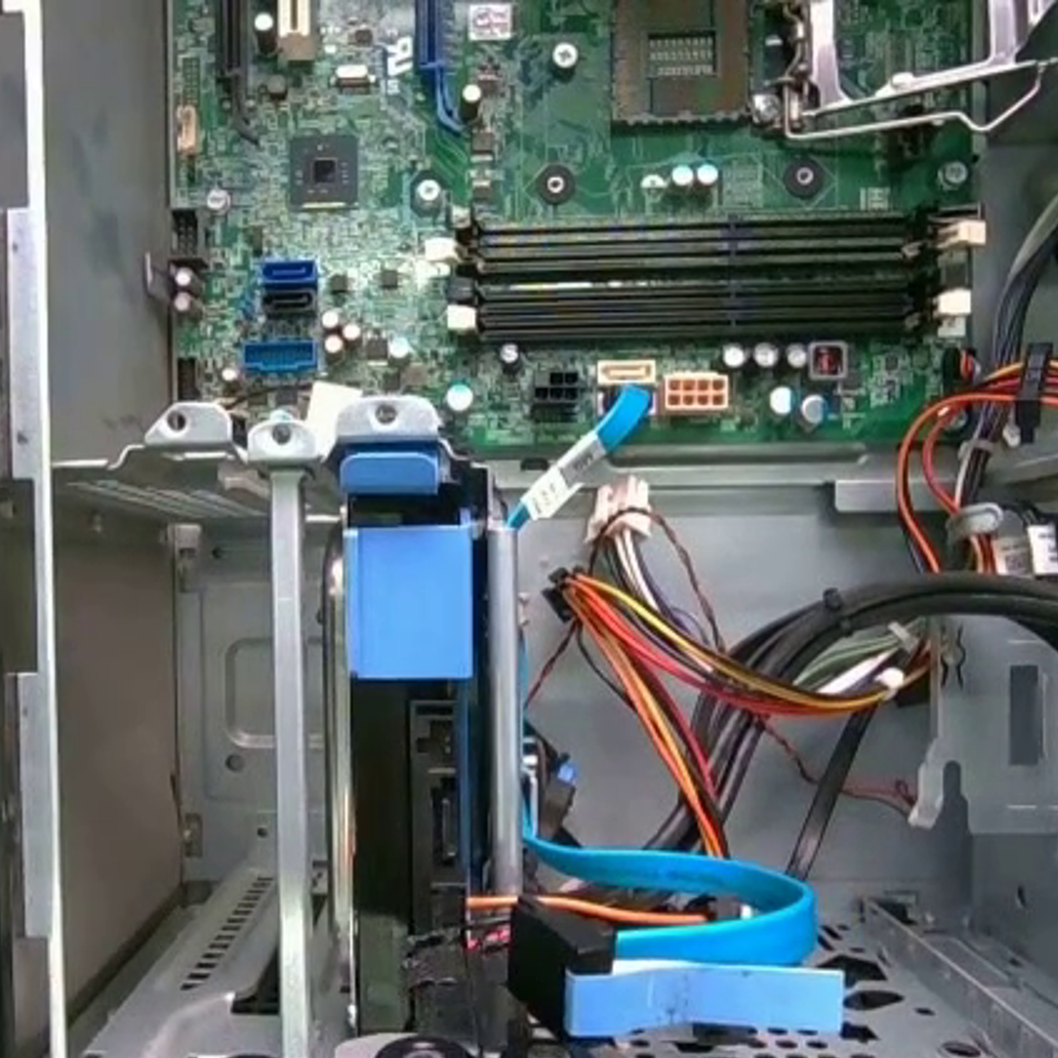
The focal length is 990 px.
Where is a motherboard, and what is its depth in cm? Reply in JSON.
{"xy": [506, 211], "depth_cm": 30.4}
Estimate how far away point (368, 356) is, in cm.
30.6
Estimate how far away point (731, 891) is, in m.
0.193
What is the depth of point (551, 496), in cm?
25.9
